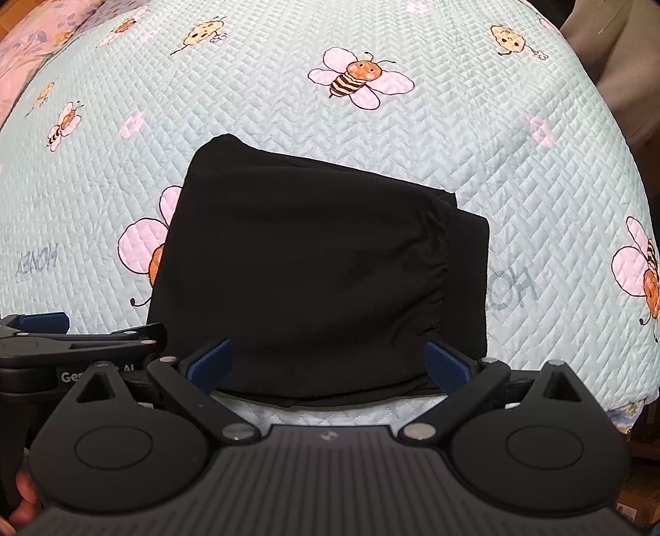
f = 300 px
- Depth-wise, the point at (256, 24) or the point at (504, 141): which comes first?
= point at (504, 141)
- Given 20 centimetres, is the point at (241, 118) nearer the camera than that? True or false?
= false
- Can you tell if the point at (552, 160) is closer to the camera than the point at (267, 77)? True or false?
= true
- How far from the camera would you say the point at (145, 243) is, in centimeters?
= 31.5
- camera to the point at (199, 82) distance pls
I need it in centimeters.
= 39.1
